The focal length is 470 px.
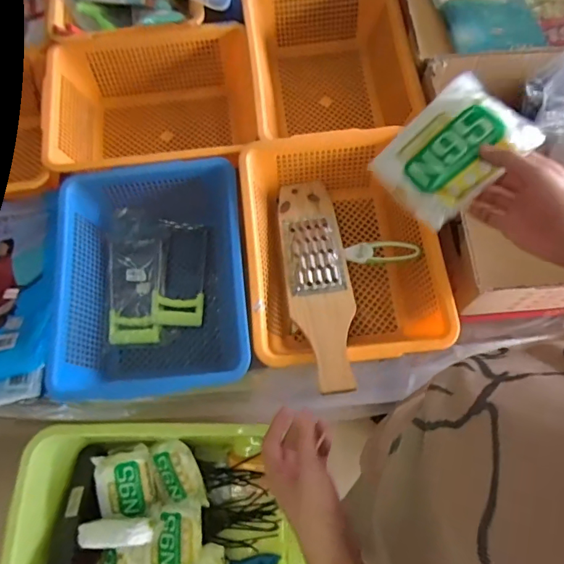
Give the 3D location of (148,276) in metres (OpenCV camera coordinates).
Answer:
(-0.233, -0.010, 0.823)

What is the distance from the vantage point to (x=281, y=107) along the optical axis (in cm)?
95.3

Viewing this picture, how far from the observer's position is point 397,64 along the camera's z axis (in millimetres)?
853

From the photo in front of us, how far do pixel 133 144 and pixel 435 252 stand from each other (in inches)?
26.69

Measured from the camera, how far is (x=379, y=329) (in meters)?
0.793

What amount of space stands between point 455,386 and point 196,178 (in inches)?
22.10

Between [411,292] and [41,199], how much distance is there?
0.678m

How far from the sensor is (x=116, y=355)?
781 mm

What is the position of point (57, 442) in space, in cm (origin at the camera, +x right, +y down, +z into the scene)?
(-46.5, 33.3, 98.0)

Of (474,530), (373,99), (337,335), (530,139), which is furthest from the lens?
(373,99)

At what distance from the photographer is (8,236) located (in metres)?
0.834

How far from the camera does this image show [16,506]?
0.915 metres

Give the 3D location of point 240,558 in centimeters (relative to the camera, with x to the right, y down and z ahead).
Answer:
(-9.1, 60.6, 103.5)

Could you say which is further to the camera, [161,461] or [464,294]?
[161,461]

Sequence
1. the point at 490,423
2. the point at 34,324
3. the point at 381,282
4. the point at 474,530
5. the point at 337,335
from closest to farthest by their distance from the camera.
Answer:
the point at 474,530 < the point at 490,423 < the point at 337,335 < the point at 34,324 < the point at 381,282

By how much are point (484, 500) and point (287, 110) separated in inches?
32.71

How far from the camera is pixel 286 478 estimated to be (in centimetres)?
45.4

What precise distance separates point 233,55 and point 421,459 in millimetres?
820

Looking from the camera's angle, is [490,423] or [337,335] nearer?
[490,423]

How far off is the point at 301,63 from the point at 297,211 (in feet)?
1.339

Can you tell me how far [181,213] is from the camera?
0.845 m

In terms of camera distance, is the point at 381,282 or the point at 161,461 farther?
the point at 161,461

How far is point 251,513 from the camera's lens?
105.8 cm
